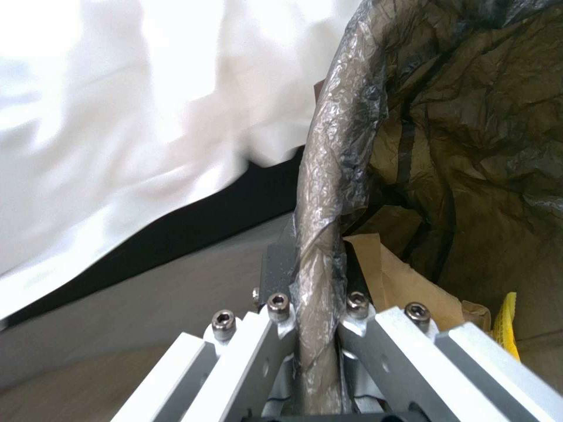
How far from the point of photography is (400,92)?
0.166 meters

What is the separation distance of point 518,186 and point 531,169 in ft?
0.037

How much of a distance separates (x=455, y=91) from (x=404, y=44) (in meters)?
0.058

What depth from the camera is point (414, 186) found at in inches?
8.22

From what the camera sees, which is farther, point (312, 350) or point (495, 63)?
point (495, 63)

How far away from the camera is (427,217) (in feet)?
0.730

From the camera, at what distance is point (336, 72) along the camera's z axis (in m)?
0.112

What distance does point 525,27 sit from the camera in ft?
0.476

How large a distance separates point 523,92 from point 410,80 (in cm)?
6.9

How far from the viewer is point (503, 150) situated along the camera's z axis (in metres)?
0.185

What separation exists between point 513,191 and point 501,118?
43 millimetres

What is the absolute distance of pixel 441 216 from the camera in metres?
0.221

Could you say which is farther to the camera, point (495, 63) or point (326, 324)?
point (495, 63)

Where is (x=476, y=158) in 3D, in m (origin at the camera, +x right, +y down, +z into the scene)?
(0.133, -0.028, 0.194)

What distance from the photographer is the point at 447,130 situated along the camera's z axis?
188 millimetres

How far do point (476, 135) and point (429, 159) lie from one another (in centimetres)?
2.9

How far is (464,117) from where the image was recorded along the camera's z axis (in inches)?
7.06

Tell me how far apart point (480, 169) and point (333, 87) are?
14.6cm

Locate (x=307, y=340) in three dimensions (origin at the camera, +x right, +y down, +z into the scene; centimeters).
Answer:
(0.9, 3.1, 9.3)

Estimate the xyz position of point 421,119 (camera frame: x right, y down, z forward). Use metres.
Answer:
(0.092, -0.046, 0.186)
